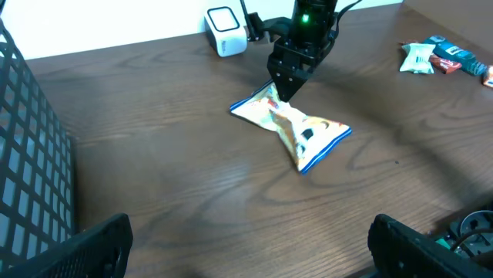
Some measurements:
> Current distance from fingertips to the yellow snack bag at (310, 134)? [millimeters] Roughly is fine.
approx. 426 mm
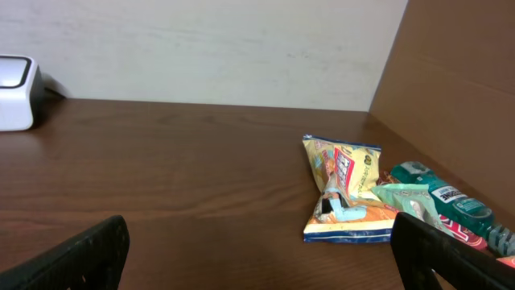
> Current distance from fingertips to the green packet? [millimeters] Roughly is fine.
approx. 326 mm
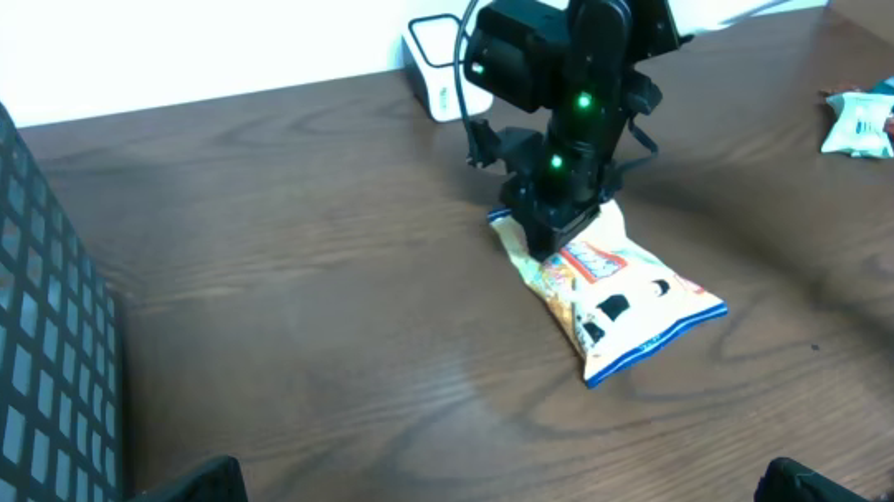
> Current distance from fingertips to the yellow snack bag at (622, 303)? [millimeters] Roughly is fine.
approx. 398 mm
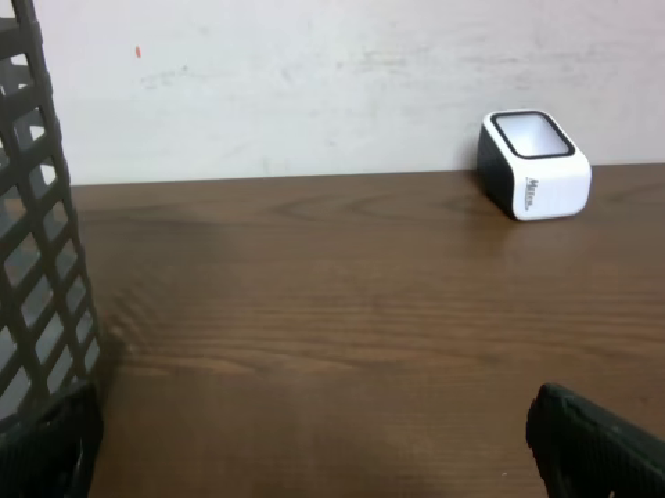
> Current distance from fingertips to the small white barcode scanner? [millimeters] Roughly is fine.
approx. 439 mm
